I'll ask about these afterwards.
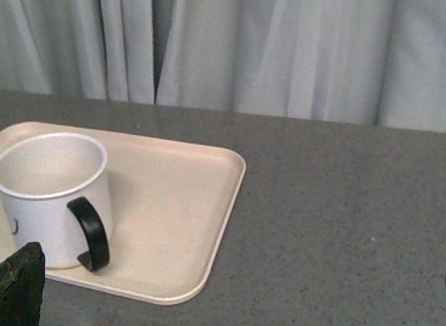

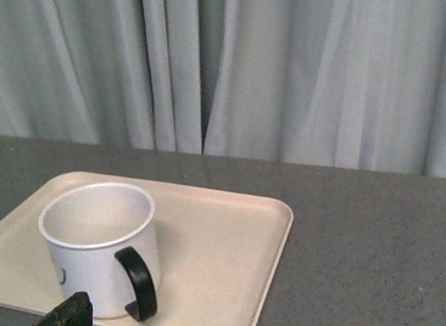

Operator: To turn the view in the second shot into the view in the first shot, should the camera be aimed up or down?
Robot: down
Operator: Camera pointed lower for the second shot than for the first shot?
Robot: no
